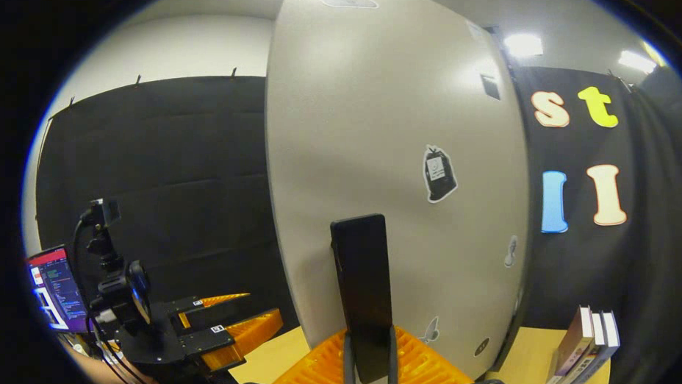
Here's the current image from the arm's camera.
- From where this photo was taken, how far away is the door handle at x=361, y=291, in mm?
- about 104 millimetres
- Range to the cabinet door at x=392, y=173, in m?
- about 0.135 metres
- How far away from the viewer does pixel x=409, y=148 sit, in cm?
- about 14.1 centimetres
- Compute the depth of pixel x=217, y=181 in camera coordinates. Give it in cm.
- about 75.5 centimetres
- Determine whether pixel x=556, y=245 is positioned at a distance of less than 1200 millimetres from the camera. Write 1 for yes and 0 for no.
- 1
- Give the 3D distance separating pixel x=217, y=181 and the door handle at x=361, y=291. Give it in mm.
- about 801 millimetres
